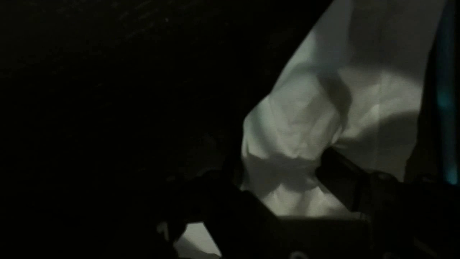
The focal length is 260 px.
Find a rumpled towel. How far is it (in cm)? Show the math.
Location: (301, 126)
Edge pixels: (273, 89), (416, 119)
Span in the image = √((416 - 273)² + (119 - 89)²) = 146 px
Actual span ≈ 7.5 cm
Distance = focal length × actual span / span in the image = 260 × 7.5 / 146 = 13.4 cm
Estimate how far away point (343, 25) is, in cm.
10.6
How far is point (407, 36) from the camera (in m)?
0.109
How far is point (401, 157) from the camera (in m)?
0.146
